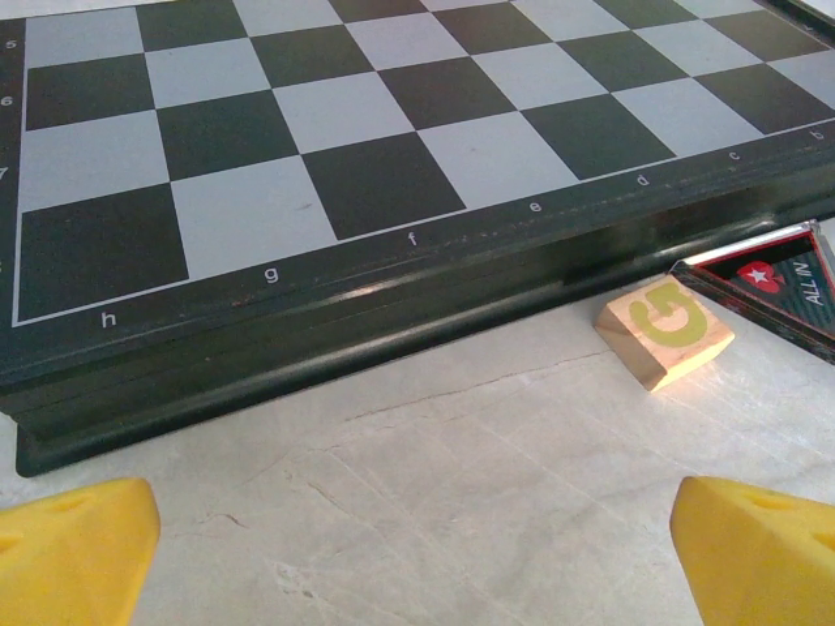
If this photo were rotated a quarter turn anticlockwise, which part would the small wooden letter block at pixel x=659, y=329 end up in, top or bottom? top
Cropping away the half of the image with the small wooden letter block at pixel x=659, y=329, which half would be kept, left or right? left
